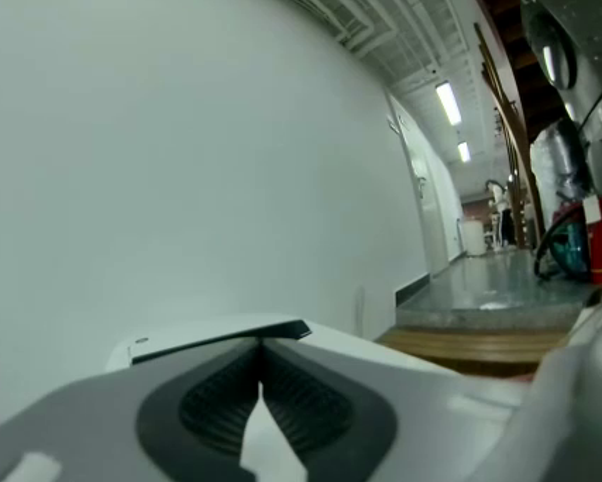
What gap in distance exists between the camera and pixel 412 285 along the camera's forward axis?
1.54 metres

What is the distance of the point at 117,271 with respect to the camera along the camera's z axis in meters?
0.34

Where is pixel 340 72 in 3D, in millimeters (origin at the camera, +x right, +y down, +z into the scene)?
(346, -1238, 1352)

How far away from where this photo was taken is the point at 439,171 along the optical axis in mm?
3508

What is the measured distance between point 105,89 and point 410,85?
3.44 metres

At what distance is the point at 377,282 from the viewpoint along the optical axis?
1.12 m

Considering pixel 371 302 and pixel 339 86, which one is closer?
pixel 371 302

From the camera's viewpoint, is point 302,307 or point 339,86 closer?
point 302,307

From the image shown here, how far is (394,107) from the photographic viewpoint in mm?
2188

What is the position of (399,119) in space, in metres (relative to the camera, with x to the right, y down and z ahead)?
(1.183, -1.371, 2.223)

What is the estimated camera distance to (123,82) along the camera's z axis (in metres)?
0.36

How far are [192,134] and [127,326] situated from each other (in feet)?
1.70

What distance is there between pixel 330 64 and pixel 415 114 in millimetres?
2699

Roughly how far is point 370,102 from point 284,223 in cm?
160.2

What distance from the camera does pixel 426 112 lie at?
3190 millimetres

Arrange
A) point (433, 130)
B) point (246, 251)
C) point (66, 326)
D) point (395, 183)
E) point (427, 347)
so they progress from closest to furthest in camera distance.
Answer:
1. point (66, 326)
2. point (246, 251)
3. point (427, 347)
4. point (395, 183)
5. point (433, 130)

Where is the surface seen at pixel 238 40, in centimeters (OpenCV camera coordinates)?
(-22.7, -88.7, 68.9)

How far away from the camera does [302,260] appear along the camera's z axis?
0.73 m

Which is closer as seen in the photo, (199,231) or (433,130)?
(199,231)

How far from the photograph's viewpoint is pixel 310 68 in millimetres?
1054

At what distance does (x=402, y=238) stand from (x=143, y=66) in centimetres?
166.5

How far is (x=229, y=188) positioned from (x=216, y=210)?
83 millimetres

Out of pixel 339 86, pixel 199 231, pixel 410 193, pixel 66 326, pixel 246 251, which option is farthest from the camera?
pixel 410 193
